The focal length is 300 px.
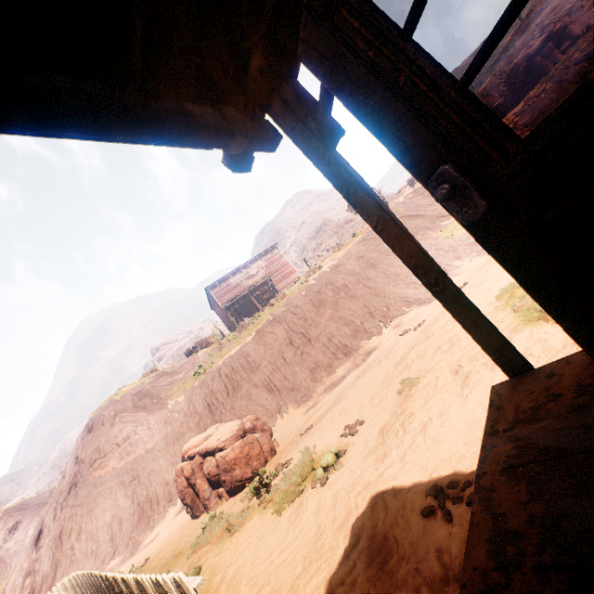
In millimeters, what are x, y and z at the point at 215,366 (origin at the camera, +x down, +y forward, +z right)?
(4122, 17703, -4841)

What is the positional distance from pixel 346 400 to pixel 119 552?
42.6 feet

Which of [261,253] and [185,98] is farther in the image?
[261,253]

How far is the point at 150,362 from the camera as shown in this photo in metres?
73.3

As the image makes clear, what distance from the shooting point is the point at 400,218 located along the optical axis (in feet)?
68.5

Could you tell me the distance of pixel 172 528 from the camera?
10.8 meters

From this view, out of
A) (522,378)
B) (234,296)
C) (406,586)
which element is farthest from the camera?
(234,296)

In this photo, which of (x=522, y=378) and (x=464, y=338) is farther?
(x=464, y=338)

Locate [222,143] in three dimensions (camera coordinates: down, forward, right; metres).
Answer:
(-1.06, 2.05, -0.51)

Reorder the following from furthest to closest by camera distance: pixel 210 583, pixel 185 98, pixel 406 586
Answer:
pixel 210 583 > pixel 406 586 > pixel 185 98

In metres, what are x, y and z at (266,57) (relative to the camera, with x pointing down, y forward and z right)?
(-1.65, 2.05, -0.21)

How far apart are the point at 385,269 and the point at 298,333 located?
249 inches

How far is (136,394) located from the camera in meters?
20.2

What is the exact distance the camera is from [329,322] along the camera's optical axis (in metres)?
16.2

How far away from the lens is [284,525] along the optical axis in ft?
15.7

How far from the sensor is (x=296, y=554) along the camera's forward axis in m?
3.86

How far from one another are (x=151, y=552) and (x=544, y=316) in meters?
13.0

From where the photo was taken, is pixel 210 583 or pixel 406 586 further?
pixel 210 583

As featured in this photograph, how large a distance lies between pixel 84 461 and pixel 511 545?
75.6 ft

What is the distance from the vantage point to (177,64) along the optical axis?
1826 millimetres

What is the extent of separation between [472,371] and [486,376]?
1.33ft

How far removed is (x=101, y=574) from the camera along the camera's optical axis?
21.0 ft

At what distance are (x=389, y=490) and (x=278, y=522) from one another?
2.58 m
